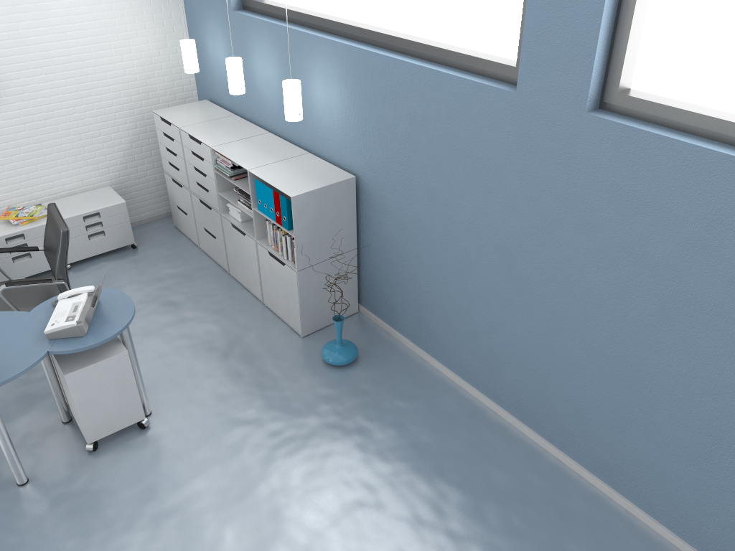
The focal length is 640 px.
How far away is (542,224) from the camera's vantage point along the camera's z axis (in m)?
3.24

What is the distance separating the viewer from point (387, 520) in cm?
338

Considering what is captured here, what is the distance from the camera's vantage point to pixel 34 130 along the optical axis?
535cm

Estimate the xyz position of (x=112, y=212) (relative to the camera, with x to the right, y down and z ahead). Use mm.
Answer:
(-2240, -558, 5589)

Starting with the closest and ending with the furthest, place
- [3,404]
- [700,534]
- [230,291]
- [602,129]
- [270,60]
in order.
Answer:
[602,129] < [700,534] < [3,404] < [270,60] < [230,291]

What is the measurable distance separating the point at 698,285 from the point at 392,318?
92.6 inches

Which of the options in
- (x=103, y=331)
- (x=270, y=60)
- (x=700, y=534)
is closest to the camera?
(x=700, y=534)

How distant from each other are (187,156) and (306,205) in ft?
5.41

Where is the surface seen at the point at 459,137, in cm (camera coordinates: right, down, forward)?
(50, -76, 351)

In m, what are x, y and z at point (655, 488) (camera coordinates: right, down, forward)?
(1.47, 1.09, 3.24)

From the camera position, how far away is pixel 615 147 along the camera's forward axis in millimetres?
2767

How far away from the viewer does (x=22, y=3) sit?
4926 millimetres

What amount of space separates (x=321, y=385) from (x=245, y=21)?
9.35 feet

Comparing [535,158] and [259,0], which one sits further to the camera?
[259,0]

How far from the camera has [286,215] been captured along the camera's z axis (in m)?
4.29

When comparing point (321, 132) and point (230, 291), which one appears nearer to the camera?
point (321, 132)

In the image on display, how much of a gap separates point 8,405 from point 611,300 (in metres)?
3.74

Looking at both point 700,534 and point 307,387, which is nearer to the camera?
point 700,534

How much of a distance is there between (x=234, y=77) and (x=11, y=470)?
300 centimetres

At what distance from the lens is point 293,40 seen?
4.48 meters

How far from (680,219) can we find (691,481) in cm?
131

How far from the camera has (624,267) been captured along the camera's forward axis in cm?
294

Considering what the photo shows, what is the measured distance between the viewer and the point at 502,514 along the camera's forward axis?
11.2ft
